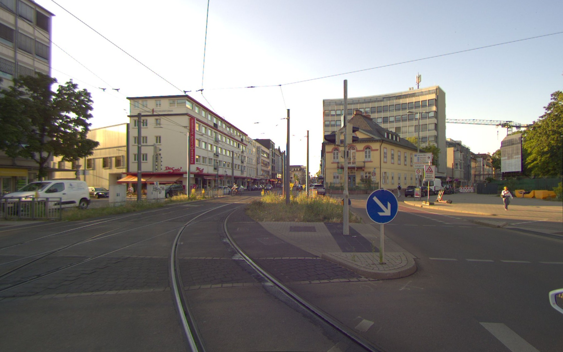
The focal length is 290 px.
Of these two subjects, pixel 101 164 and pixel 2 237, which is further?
pixel 101 164

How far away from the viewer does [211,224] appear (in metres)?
11.0

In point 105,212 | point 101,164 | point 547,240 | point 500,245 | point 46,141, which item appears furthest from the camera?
point 101,164

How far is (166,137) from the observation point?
4837 centimetres

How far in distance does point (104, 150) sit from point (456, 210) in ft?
184

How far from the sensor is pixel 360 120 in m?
54.9

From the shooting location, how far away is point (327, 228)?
375 inches

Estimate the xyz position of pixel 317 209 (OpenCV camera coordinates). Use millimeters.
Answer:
(1629, 1474, 14015)

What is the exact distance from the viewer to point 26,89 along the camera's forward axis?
25.0m

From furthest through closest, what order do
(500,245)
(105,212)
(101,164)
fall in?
(101,164), (105,212), (500,245)

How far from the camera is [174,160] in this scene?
48.1 m

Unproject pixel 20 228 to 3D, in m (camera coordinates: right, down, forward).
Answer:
(-9.17, 1.67, 10.06)

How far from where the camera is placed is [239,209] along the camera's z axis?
1704 centimetres

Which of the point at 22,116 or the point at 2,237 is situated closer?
the point at 2,237

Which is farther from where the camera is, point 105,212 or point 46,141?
point 46,141

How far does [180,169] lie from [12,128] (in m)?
25.6

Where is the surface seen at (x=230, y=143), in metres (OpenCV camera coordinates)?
(-13.34, -8.35, 72.04)

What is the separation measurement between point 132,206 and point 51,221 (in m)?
6.49

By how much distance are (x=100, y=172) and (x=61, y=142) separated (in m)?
30.6

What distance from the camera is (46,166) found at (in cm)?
2606

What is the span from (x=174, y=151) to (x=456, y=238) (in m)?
46.5

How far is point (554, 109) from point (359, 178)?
33.7 m

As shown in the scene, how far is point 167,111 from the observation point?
159 feet
